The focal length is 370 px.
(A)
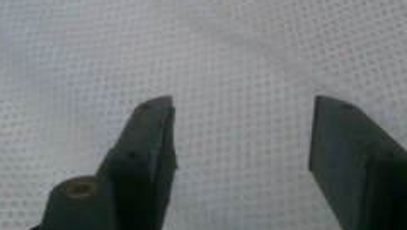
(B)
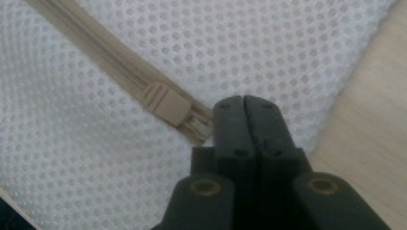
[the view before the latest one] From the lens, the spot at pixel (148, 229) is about 7.5 cm away.
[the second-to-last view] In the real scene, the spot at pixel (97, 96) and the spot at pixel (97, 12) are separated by 5.2 cm, point to point.
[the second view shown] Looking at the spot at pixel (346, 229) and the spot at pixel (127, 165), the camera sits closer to the spot at pixel (346, 229).
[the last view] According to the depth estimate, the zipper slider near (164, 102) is 12.9 cm from the camera.
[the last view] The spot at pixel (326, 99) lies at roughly 12.3 cm from the camera.
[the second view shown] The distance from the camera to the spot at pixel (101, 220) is 13.1 cm.
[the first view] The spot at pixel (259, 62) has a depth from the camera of 17.8 cm.
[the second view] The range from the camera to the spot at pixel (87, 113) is 13.6 cm.
